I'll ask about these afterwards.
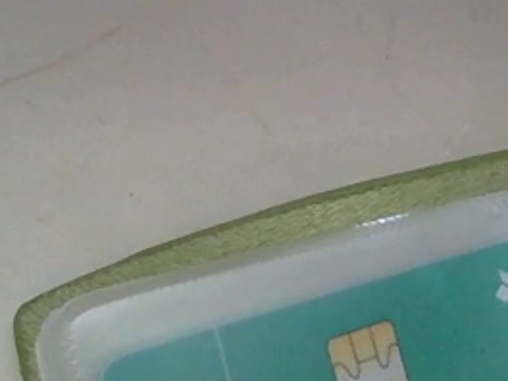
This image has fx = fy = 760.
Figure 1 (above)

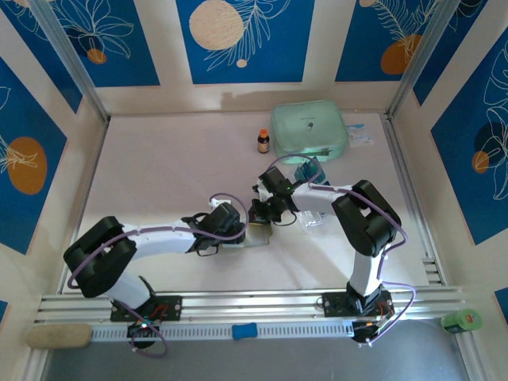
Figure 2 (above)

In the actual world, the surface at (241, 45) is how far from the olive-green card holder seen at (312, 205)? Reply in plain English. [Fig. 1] Straight-line distance, the surface at (241, 45) to the olive-green card holder seen at (312, 205): 2.4 cm.
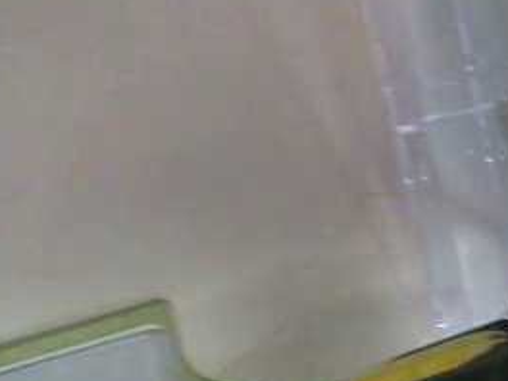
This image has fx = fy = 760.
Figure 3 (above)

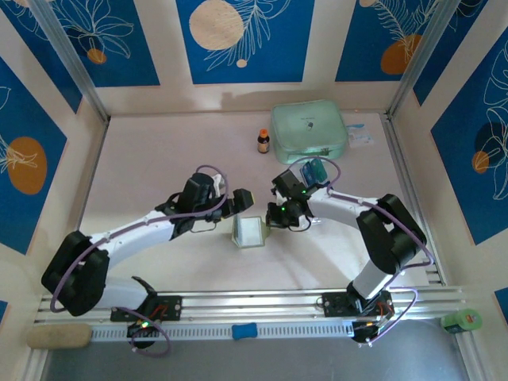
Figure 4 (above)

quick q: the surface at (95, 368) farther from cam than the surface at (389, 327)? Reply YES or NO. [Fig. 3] NO.
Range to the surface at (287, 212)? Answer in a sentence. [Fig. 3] The photo places the surface at (287, 212) at a depth of 24.8 cm.
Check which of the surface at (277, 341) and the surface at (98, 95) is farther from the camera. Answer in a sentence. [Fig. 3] Looking at the surface at (277, 341) and the surface at (98, 95), the one further back is the surface at (277, 341).
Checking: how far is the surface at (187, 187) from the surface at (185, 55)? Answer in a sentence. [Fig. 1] distance from the surface at (187, 187) to the surface at (185, 55) is roughly 1.8 cm
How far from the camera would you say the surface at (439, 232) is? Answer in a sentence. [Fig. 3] The estimated depth of the surface at (439, 232) from the camera is 30.3 cm.
